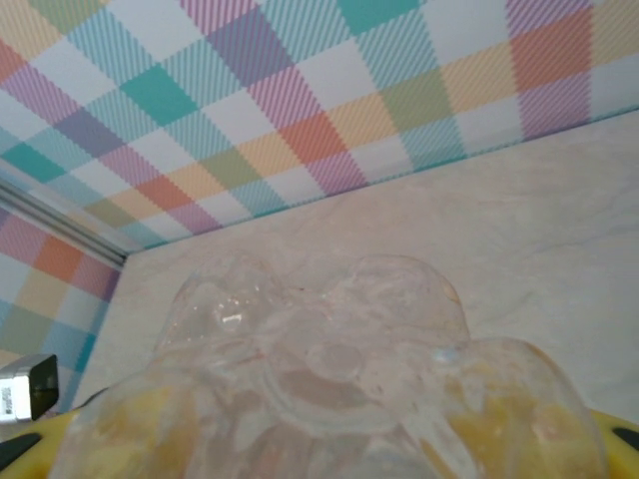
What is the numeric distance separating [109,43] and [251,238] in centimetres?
40.0

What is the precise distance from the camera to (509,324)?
47.4 cm

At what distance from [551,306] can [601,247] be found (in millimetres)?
95

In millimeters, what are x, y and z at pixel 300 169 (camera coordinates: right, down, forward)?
(-27, -130, 710)

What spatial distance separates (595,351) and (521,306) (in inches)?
3.39

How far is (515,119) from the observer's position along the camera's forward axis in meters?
0.583

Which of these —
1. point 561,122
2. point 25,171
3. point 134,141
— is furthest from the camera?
point 25,171

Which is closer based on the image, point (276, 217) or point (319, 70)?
point (319, 70)

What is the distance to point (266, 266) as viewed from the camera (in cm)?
72.7

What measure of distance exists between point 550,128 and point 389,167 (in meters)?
0.250

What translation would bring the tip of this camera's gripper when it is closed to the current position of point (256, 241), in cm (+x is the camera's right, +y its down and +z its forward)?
(-11.8, -3.3, 68.5)

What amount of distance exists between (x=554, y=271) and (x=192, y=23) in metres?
0.554

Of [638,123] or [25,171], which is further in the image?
[25,171]

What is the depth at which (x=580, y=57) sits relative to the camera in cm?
50.0

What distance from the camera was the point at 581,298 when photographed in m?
0.451

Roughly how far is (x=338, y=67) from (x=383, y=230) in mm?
256

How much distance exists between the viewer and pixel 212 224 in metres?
0.877

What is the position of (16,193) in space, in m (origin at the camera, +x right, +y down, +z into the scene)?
(-0.628, -0.101, 0.817)

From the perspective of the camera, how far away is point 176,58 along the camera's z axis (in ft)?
1.780

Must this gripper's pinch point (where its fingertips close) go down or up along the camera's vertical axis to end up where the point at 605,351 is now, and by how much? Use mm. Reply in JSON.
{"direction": "down", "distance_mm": 83}

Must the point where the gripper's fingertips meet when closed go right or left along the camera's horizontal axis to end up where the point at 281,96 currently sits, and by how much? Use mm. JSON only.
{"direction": "left", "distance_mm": 52}

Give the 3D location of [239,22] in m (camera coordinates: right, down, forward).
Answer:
(-0.096, -0.277, 0.494)

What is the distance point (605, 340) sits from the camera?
16.50 inches

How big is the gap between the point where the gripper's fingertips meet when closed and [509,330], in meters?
0.451

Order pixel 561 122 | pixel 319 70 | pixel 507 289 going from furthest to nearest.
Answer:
1. pixel 561 122
2. pixel 319 70
3. pixel 507 289

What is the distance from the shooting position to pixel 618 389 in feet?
1.290

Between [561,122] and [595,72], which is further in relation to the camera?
[561,122]
